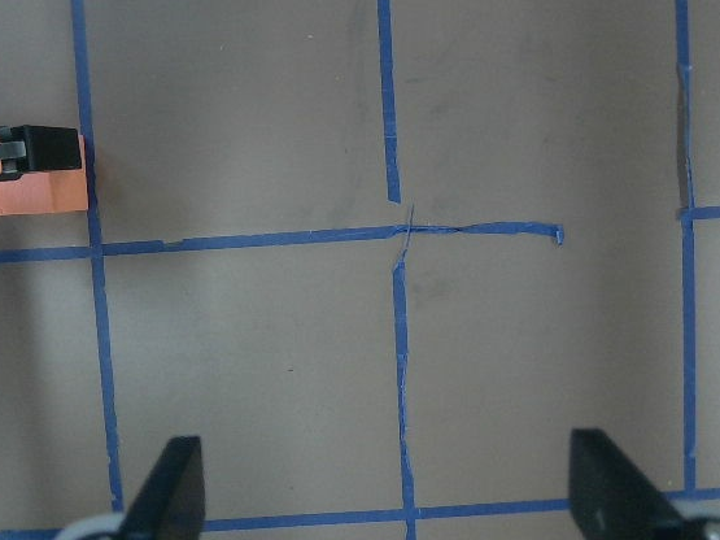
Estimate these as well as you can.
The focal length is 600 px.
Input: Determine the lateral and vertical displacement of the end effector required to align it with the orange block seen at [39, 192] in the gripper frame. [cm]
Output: left 22.4 centimeters, up 5.7 centimeters
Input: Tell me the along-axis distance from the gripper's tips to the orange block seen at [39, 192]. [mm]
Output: 269 millimeters
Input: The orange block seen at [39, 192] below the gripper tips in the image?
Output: no
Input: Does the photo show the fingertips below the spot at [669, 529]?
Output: no
